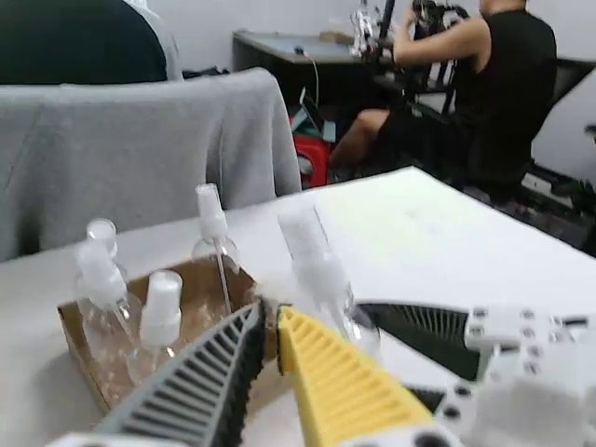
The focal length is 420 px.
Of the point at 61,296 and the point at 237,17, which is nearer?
the point at 61,296

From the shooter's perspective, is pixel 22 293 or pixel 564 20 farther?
pixel 564 20

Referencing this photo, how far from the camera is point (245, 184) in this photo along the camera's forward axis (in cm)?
62.8

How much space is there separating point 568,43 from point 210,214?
93.84 inches

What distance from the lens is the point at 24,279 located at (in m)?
0.492

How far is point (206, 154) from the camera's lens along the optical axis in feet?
1.822

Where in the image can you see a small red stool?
[317,149]

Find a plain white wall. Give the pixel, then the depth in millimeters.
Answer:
(261, 14), 2438 millimeters

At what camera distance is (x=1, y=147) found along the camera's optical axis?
419 mm

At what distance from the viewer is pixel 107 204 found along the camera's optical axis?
0.511 meters

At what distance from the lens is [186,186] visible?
56.4 cm

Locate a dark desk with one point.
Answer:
(280, 45)

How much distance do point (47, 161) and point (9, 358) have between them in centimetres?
20.0

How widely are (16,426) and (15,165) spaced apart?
0.829 ft

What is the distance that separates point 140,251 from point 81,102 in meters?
0.190

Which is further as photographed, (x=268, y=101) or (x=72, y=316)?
(x=268, y=101)

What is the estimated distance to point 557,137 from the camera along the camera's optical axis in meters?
2.113

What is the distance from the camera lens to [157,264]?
1.714 ft

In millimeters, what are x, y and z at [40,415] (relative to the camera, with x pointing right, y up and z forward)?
(-212, -156, 346)

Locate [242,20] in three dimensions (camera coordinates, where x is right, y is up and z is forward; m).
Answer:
(-0.319, 1.177, 2.407)
